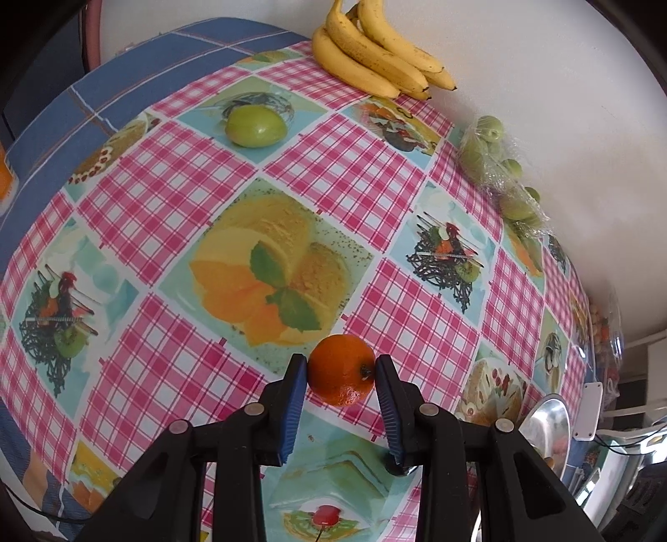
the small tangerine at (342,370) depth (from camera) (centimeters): 11.1
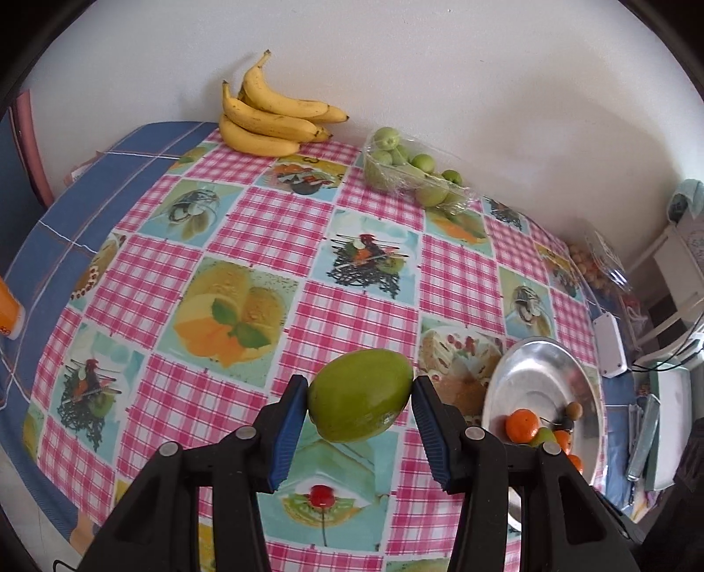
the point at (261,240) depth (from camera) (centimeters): 28.2
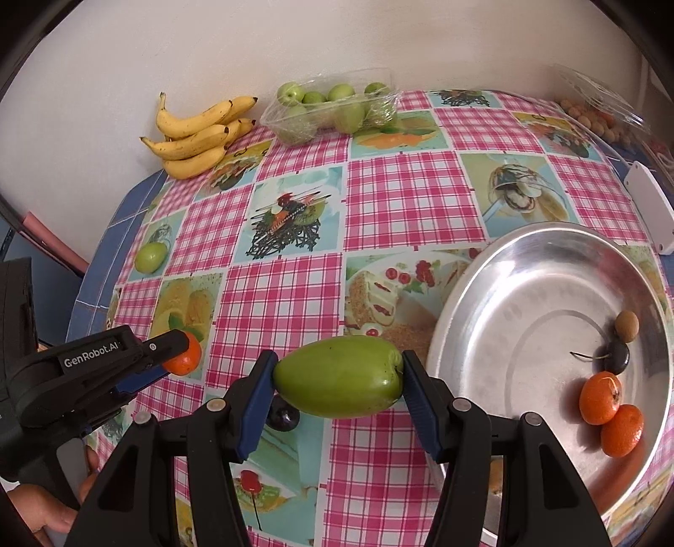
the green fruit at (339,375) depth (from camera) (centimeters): 9.6
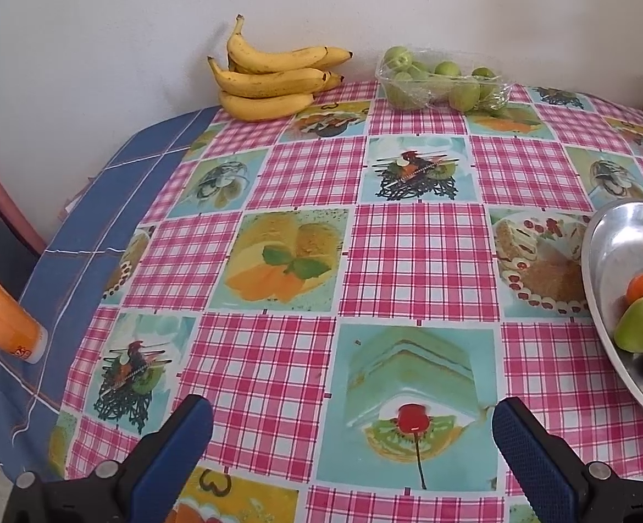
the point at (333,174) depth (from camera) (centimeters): 35.7
